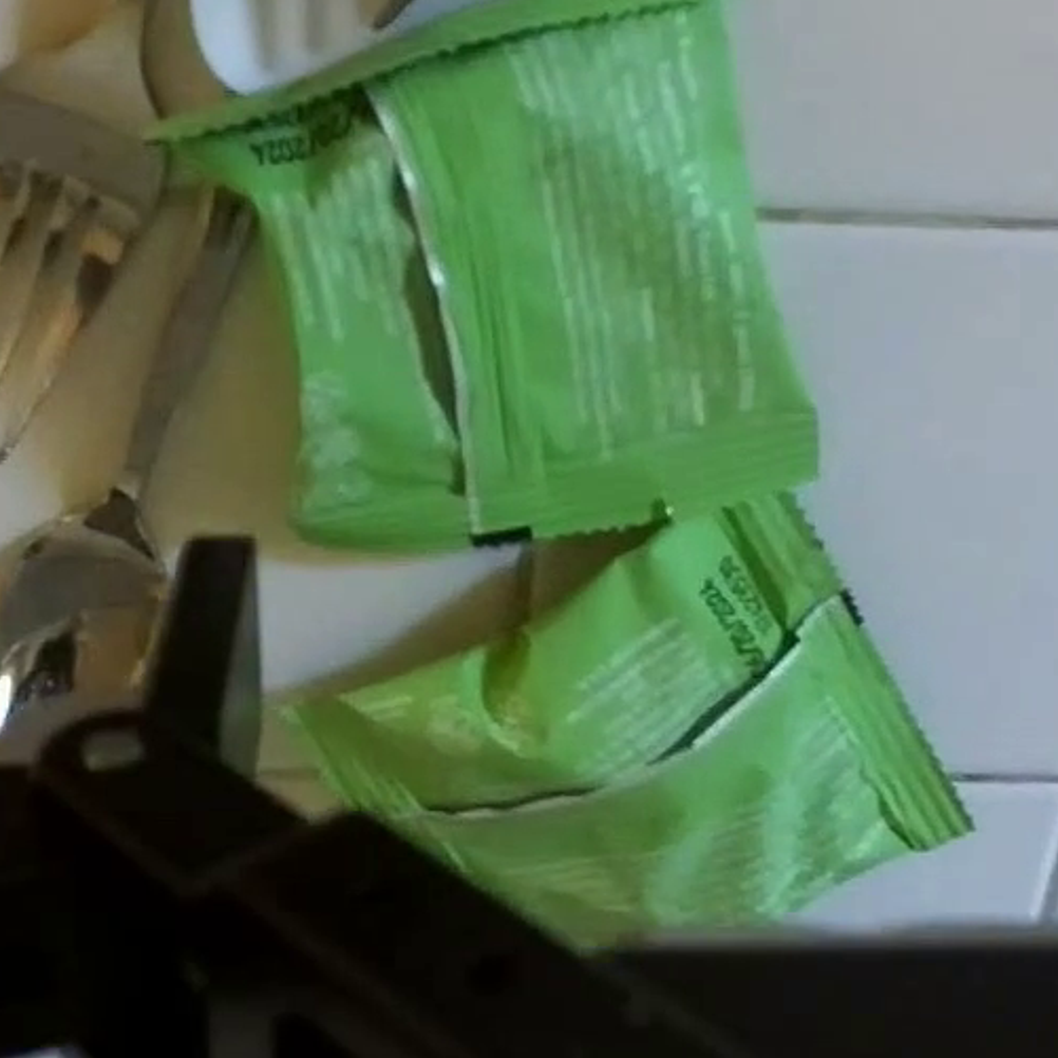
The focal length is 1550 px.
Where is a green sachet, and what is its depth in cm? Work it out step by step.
Pixel: (590, 349)
Opposite edges: (300, 357), (752, 206)
Apparent span = sqrt((752 - 300)^2 + (357 - 206)^2) = 477 px
Real span ≈ 7.0 cm
Depth = focal length * real span / apparent span = 1550 * 7.0 / 477 = 22.7 cm
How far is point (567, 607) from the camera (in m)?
0.258
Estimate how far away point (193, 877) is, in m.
0.095
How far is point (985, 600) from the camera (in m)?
0.281
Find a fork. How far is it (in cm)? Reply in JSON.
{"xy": [53, 180], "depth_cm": 23.5}
